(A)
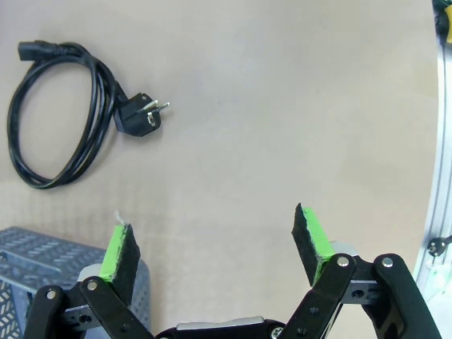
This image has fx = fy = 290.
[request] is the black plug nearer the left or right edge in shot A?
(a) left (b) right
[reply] a
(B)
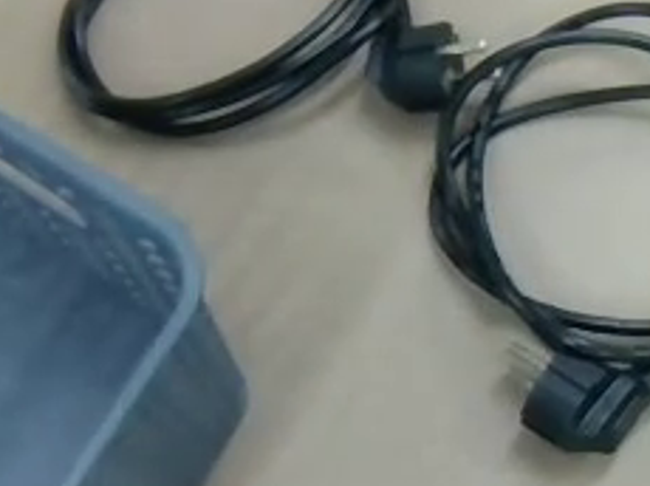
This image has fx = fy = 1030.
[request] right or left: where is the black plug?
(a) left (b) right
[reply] b
